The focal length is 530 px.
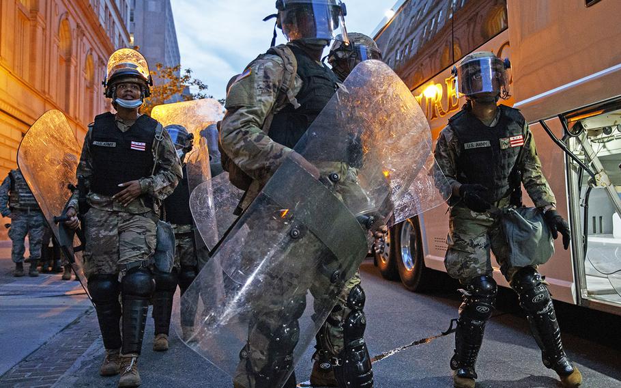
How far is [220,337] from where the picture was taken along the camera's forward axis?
6.26 ft

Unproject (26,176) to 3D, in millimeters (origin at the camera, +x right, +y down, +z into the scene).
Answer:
(-1762, -108, 3287)

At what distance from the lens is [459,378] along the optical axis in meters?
2.97

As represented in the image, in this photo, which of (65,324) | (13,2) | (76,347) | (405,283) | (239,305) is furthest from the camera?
(13,2)

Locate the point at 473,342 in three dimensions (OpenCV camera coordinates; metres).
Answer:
(0.92, 0.84, 2.99)

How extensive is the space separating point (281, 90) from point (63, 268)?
8136mm

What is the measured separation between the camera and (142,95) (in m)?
3.62

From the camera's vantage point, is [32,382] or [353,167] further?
[32,382]

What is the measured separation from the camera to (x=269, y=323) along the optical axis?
6.44 feet

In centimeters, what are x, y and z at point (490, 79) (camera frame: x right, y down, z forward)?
(112, -71, 327)

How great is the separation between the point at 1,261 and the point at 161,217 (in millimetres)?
7592

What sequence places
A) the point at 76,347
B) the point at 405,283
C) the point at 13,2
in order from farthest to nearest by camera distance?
the point at 13,2 → the point at 405,283 → the point at 76,347

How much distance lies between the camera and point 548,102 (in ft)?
12.1

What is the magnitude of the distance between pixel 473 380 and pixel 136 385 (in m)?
1.91

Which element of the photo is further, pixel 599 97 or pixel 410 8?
pixel 410 8

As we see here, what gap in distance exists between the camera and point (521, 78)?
13.3ft

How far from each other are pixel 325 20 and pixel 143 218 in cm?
184

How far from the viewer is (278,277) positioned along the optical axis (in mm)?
1921

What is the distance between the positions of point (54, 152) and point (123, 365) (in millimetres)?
1538

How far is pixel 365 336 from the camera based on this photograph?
428 centimetres

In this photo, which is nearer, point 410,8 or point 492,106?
point 492,106

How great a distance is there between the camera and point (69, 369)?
3.39 m

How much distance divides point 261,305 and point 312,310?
0.22 meters
